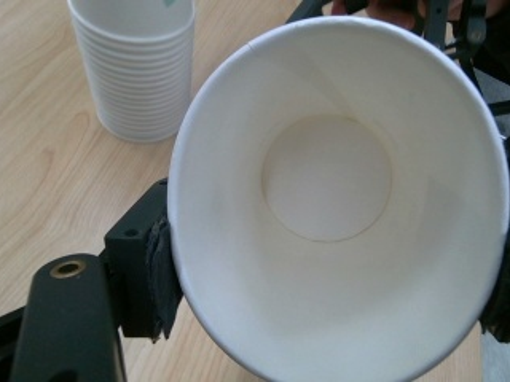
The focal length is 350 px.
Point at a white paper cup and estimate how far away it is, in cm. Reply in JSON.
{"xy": [340, 194], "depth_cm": 12.5}
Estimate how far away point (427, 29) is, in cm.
20.0
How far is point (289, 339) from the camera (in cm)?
8.5
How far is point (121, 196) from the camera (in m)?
0.246
